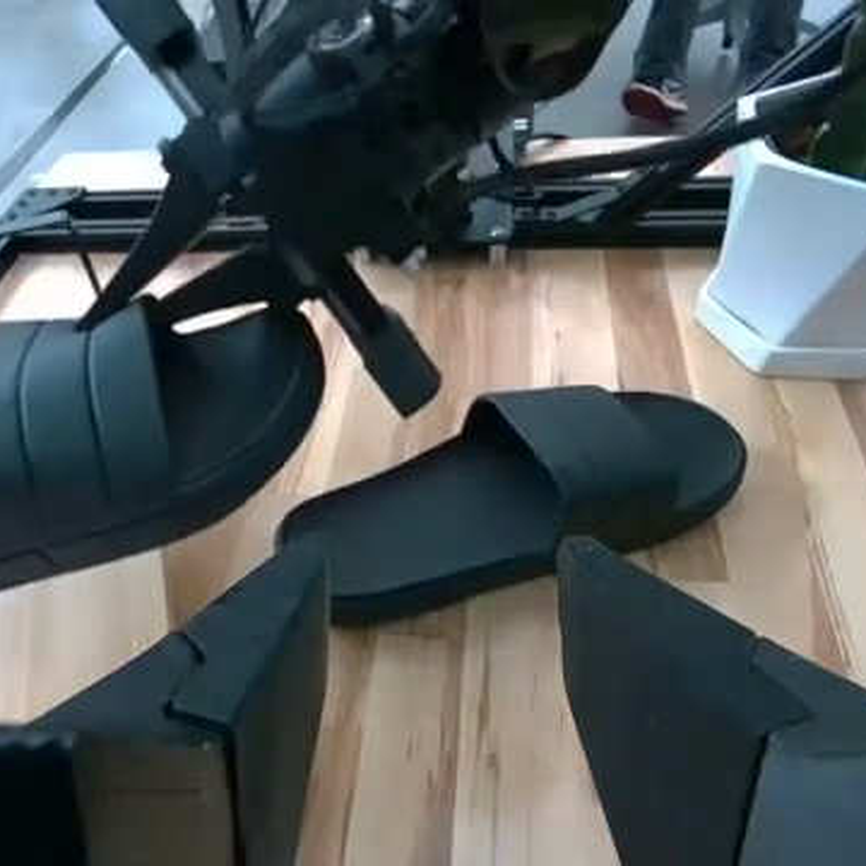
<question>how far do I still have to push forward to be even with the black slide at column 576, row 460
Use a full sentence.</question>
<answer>The axial distance from the jaws to the black slide at column 576, row 460 is 25.8 centimetres.</answer>
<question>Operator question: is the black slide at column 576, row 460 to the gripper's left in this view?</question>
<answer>no</answer>
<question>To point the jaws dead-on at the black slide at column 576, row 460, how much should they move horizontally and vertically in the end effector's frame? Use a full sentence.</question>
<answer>To center the black slide at column 576, row 460 on the tool axis, the gripper moves 8.2 centimetres to the right and 8.4 centimetres down.</answer>
